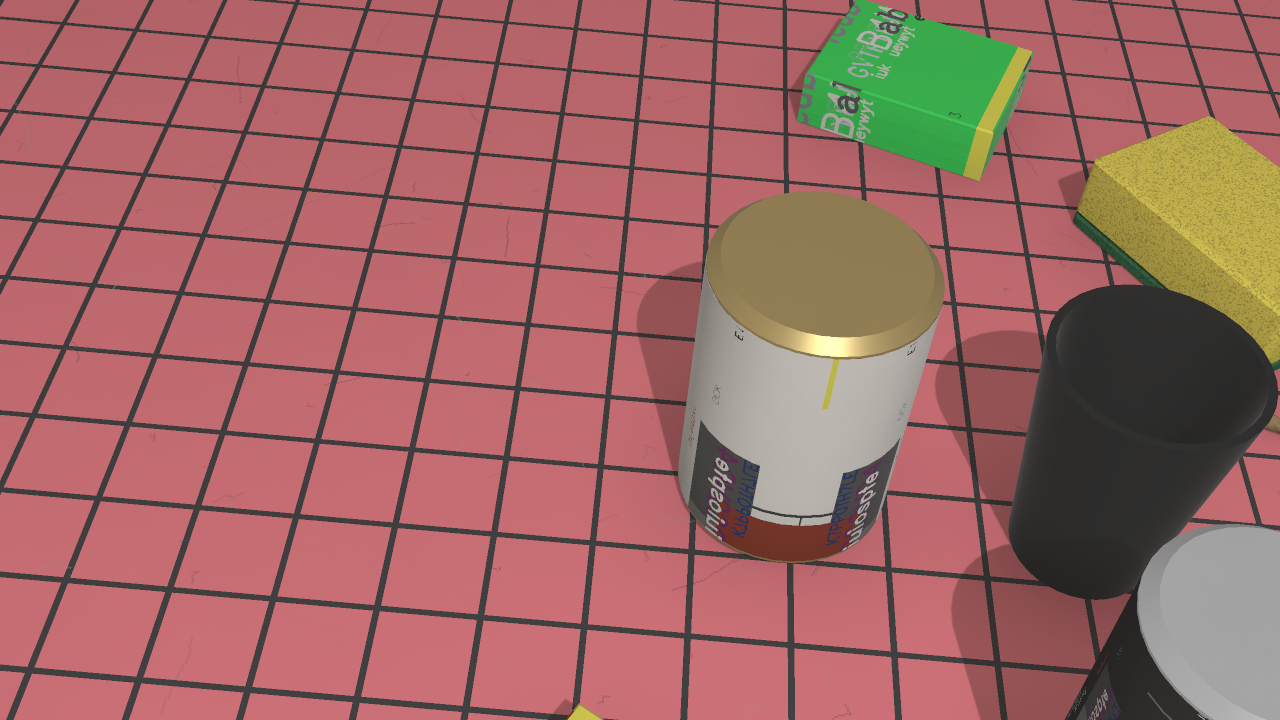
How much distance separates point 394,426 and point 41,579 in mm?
129

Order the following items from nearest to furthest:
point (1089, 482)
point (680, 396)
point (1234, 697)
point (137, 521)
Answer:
point (1234, 697)
point (1089, 482)
point (137, 521)
point (680, 396)

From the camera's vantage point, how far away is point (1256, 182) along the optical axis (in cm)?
61.6

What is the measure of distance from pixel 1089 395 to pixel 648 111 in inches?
10.28

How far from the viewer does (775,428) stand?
459mm

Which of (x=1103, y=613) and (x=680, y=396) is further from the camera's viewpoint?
(x=680, y=396)

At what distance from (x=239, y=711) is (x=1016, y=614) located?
0.840ft

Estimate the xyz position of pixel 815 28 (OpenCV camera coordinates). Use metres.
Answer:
(0.087, -0.165, 0.738)

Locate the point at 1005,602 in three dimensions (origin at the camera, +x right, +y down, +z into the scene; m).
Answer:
(0.125, 0.083, 0.505)

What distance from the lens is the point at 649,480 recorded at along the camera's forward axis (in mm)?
532

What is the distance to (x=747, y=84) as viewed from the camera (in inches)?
27.61

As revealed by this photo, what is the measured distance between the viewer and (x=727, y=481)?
0.488 m

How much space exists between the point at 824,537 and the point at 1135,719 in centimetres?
14.8

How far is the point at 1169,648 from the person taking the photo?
1.154 feet

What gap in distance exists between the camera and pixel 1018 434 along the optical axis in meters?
0.559

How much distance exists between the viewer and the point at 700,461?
19.54 inches

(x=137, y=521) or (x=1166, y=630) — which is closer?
(x=1166, y=630)
